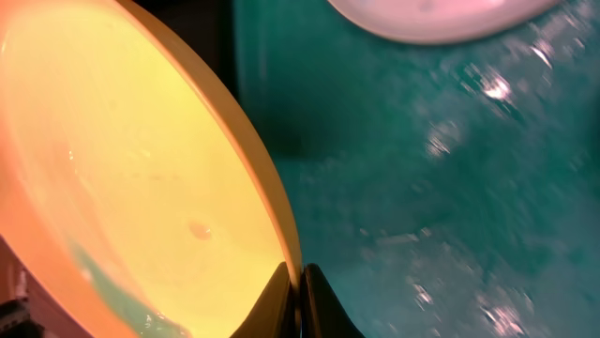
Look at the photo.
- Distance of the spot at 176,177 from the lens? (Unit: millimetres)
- 106 millimetres.
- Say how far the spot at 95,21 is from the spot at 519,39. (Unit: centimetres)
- Close to 20.6 centimetres.
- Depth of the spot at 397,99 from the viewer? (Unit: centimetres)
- The camera is 20.9 centimetres from the spot at 397,99.
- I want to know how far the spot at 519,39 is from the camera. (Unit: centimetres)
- Close to 17.2 centimetres.
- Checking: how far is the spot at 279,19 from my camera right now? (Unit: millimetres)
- 248 millimetres from the camera.
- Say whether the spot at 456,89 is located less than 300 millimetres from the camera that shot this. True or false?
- True.
